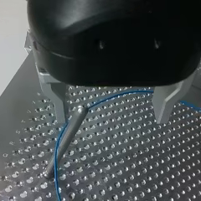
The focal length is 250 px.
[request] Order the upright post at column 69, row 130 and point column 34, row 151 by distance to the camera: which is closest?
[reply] It looks like the upright post at column 69, row 130 is nearer.
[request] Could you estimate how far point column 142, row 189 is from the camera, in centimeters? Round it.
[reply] I'd estimate 38 centimeters.
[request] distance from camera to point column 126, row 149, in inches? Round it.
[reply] Estimated at 16 inches.
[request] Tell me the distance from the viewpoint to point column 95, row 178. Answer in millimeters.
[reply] 367 millimeters, roughly.
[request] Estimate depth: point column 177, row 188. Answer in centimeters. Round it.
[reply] 41 centimeters, roughly.
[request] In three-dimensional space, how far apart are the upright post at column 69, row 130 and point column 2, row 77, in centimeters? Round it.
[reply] 22 centimeters or so.
